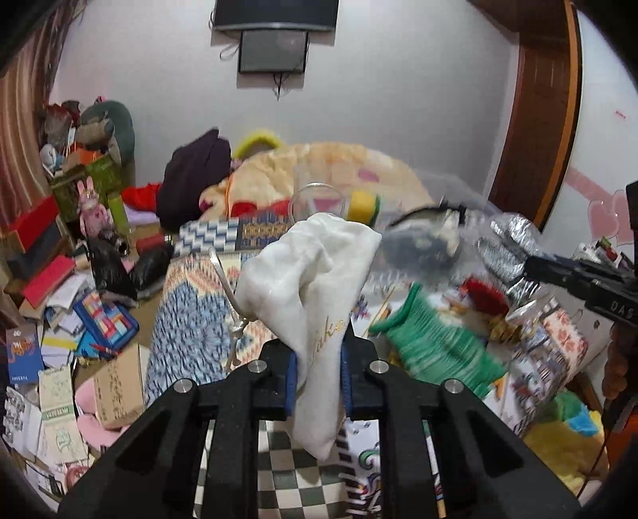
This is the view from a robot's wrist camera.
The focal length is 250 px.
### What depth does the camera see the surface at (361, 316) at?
21.9 cm

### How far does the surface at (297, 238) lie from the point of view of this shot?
11.3 cm

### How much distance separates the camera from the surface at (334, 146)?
85.4 cm

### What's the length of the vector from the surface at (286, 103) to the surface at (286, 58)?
31.2 cm

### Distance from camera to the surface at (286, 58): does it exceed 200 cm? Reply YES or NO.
NO

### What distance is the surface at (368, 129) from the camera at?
152.9 cm

